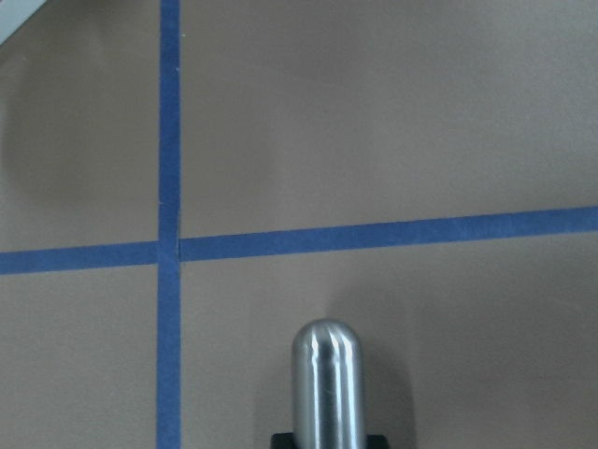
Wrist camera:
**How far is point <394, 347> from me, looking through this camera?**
Approximately 16.7 centimetres.

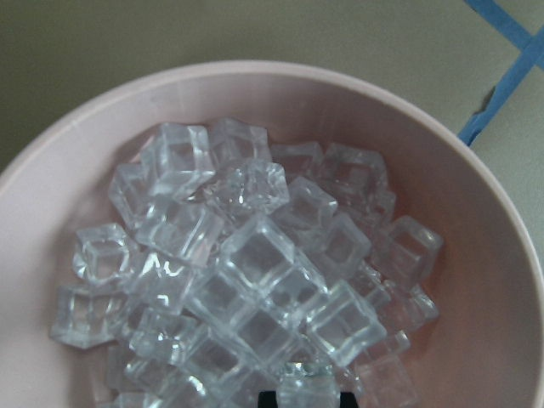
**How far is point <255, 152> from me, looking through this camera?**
Approximately 16.7 centimetres.

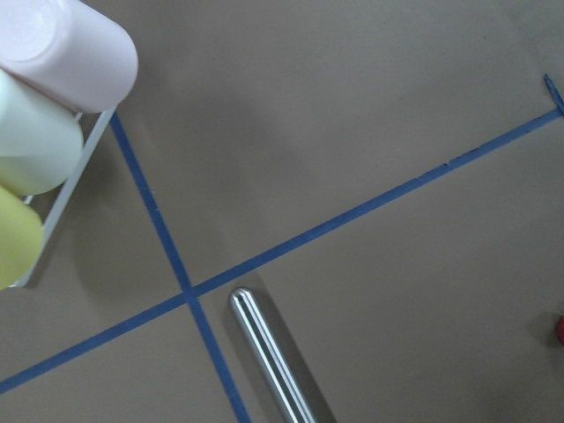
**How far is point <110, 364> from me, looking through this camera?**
Approximately 35.1 centimetres.

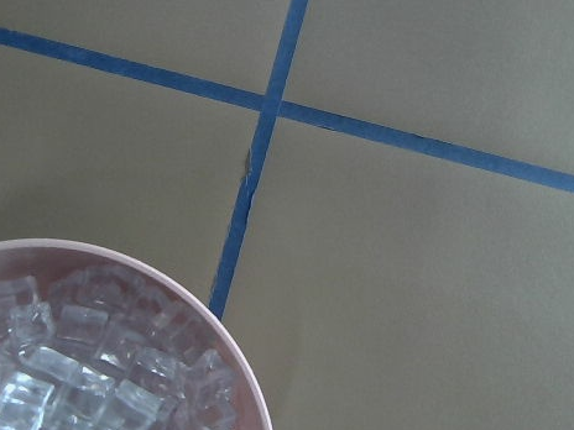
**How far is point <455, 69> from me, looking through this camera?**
Approximately 34.4 centimetres.

